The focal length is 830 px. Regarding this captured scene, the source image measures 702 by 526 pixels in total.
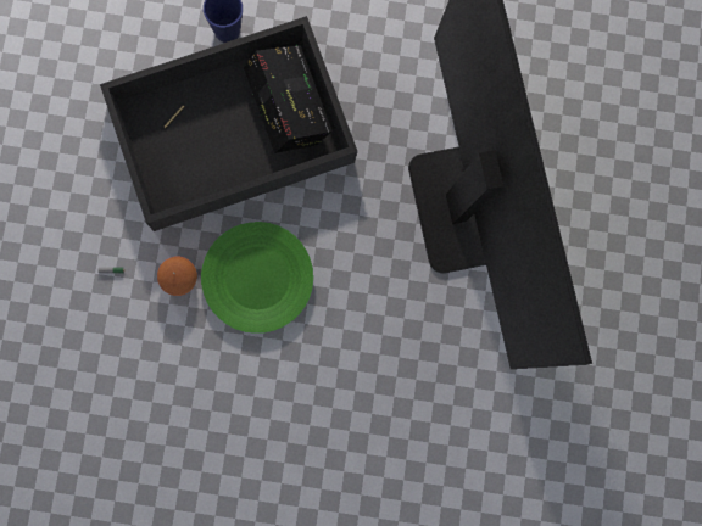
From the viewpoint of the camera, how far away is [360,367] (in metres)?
1.441

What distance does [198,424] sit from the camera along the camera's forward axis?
140.8 centimetres

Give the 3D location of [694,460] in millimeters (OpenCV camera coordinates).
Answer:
(590, 341, 1456)

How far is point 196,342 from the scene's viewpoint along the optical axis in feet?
4.684

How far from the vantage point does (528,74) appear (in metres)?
1.538

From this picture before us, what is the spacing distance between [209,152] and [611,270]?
0.748 m

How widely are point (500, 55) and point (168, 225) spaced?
65.3cm

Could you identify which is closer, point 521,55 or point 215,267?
point 215,267

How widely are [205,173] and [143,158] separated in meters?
0.115

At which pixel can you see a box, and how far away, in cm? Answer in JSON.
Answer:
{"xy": [287, 99], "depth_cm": 141.2}

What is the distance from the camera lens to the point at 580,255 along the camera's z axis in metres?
1.495

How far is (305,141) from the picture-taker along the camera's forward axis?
1.439 meters

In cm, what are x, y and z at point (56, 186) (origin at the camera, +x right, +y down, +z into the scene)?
(-52.4, -13.6, 145.0)

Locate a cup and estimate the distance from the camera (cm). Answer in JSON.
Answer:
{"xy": [223, 14], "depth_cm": 149.6}

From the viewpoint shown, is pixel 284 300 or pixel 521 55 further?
pixel 521 55

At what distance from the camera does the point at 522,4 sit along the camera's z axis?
1.557 m

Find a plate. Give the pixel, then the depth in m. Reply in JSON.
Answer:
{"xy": [257, 277], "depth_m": 1.447}

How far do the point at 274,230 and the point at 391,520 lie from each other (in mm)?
535

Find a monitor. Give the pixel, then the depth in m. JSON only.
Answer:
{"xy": [496, 184], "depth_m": 1.213}

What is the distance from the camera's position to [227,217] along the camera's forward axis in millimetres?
1463
